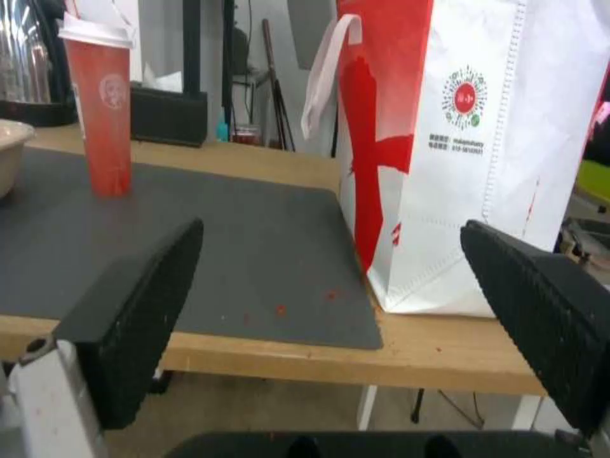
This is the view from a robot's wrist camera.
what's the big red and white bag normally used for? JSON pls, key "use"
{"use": "carrying food or other items"}
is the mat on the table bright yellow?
No, it's dark grey.
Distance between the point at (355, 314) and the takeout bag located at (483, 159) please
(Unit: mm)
approximately 185 mm
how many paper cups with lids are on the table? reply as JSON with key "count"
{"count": 1}
